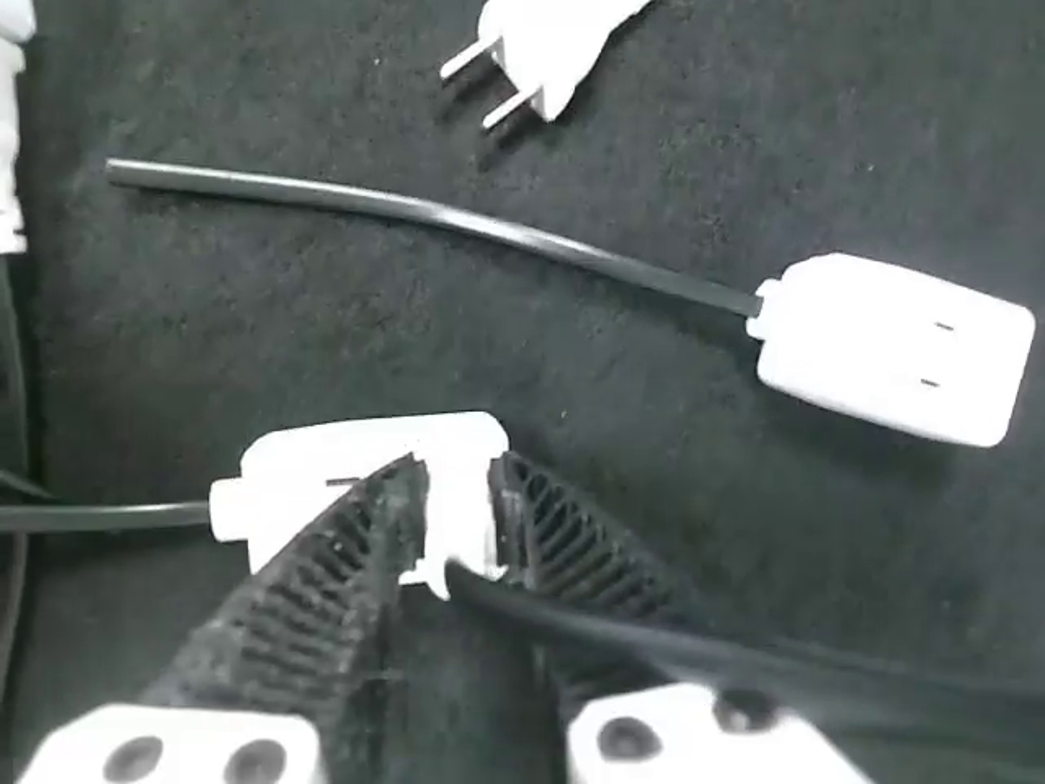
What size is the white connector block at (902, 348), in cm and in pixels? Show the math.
Real span ≈ 5.2 cm
Edge pixels: (763, 307), (1019, 384)
Span in pixels = √((1019 - 763)² + (384 - 307)²) = 267 px
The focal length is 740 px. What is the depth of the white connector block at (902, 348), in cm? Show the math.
Depth = focal length × real span / span in pixels = 740 × 5.2 / 267 = 14.4 cm
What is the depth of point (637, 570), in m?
0.101
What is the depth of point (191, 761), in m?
0.070
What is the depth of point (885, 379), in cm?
14.3
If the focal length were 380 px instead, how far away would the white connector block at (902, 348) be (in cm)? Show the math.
Depth = focal length × real span / span in pixels = 380 × 5.2 / 267 = 7.4 cm
